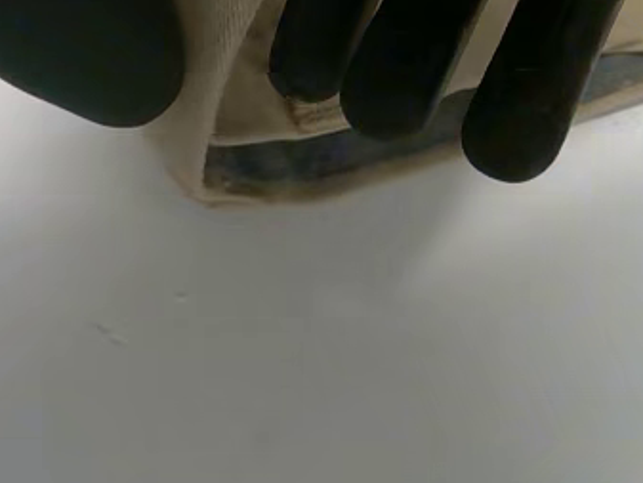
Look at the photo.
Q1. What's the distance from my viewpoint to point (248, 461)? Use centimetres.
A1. 15.2

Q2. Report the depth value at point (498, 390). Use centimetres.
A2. 17.0

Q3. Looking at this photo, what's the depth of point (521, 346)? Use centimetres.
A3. 17.3

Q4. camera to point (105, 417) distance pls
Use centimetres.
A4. 14.7

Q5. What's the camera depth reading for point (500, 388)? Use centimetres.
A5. 17.0

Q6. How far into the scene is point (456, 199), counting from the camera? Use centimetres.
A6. 17.6

